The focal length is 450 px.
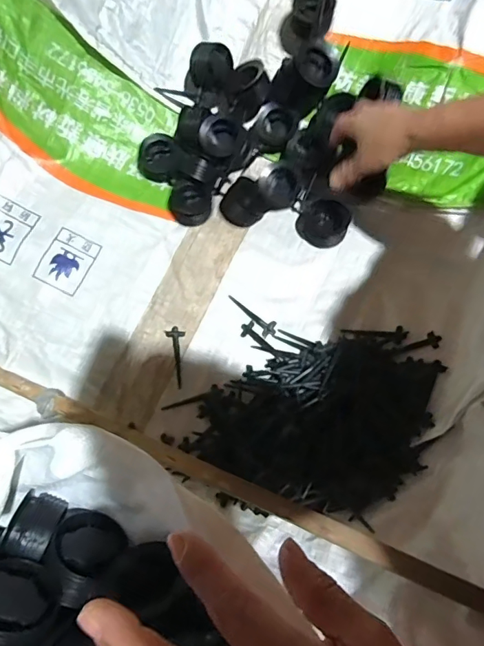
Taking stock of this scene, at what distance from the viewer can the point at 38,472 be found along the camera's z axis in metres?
0.339

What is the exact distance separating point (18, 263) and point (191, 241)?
0.236 meters

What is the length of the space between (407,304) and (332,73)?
313mm

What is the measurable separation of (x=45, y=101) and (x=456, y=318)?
608 mm

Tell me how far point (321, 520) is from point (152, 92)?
0.597m

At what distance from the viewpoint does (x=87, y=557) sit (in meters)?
0.318

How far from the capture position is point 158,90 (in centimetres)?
65.2

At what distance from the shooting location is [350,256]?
0.620 meters

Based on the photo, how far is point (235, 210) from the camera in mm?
635

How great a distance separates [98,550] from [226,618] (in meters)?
0.182

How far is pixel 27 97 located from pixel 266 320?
1.426 feet

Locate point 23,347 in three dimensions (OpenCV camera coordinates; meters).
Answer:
(-0.286, 0.032, 0.587)

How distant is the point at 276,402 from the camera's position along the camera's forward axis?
568mm

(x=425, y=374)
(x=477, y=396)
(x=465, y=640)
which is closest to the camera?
(x=465, y=640)

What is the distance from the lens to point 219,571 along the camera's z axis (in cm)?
19.0

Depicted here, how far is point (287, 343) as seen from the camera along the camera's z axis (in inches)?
23.33

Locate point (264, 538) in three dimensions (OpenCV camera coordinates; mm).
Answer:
(23, 230, 476)

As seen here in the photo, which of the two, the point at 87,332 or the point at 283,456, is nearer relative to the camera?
the point at 283,456

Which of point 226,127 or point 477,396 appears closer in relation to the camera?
point 477,396

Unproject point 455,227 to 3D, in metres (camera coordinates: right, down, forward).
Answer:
(0.277, -0.123, 0.602)

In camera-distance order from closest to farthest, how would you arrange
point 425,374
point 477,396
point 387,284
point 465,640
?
point 465,640 < point 477,396 < point 425,374 < point 387,284

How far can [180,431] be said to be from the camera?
1.849 feet

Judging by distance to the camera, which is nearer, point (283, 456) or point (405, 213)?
point (283, 456)
